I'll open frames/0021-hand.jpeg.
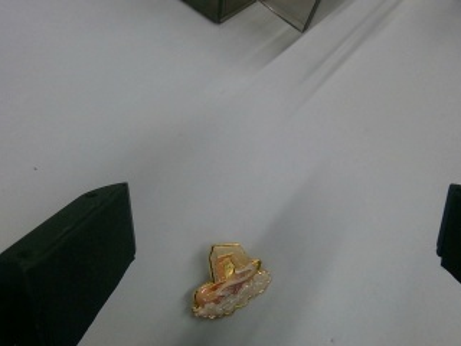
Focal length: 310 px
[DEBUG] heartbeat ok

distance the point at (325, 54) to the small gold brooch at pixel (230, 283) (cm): 19.0
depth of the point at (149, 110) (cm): 19.7
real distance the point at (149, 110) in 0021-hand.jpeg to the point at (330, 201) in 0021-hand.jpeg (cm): 12.3
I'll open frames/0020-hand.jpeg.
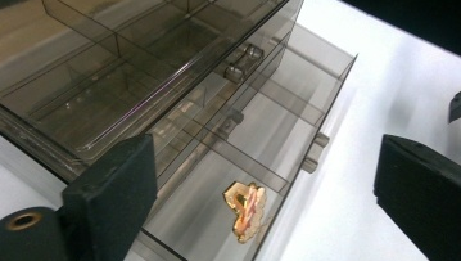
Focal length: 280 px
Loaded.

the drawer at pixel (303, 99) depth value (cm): 28.2
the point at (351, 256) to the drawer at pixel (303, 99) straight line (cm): 14.9
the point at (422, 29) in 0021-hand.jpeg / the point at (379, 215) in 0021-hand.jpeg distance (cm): 20.9
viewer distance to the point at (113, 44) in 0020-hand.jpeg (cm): 17.3
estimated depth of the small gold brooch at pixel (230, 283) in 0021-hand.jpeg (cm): 14.8
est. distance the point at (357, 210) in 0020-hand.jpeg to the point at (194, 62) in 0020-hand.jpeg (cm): 18.2
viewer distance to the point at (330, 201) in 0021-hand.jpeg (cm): 18.3
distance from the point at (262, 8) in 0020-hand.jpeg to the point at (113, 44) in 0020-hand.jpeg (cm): 9.7
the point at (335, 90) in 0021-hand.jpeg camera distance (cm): 22.6
